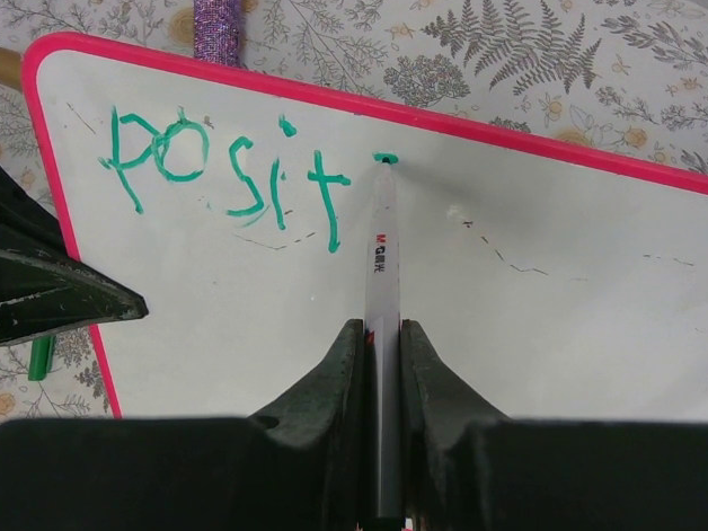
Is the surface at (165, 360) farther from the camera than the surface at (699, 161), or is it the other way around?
the surface at (699, 161)
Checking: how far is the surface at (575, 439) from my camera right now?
3.2 centimeters
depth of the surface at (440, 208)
19.3 centimeters
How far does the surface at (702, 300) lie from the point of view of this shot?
19.2 centimeters
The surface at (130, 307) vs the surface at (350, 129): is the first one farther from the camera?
yes
